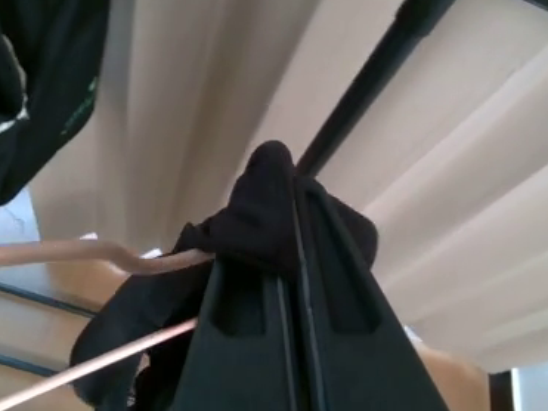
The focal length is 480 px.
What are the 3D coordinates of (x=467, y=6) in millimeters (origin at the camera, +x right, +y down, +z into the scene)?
(199, -205, 506)

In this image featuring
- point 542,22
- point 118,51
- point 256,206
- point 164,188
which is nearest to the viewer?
point 256,206

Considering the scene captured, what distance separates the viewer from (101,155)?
0.944m

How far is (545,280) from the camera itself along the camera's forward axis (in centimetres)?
95.4

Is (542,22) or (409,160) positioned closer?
(542,22)

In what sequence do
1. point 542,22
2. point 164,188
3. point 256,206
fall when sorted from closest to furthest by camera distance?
point 256,206 < point 542,22 < point 164,188

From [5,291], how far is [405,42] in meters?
1.122

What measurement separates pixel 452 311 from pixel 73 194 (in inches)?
37.20

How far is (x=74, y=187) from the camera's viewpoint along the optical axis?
1.078 m

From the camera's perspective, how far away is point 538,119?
61.9 centimetres

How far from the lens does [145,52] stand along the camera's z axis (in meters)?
0.661

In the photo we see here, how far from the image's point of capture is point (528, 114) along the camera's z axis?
61.7 cm

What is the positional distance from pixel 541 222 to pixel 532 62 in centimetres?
34.5

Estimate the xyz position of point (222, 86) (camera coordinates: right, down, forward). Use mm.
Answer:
(-76, -173, 692)

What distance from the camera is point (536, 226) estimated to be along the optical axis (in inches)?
32.18

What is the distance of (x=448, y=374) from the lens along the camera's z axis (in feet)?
4.536

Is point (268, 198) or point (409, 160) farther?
point (409, 160)

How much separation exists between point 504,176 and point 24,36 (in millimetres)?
654

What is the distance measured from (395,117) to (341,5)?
0.197 metres

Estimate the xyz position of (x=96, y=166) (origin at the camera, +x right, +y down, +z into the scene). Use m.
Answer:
(-0.369, -0.082, 0.977)

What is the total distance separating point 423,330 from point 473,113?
0.832 metres

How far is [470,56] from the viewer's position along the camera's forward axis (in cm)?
55.9

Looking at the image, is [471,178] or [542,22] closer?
[542,22]
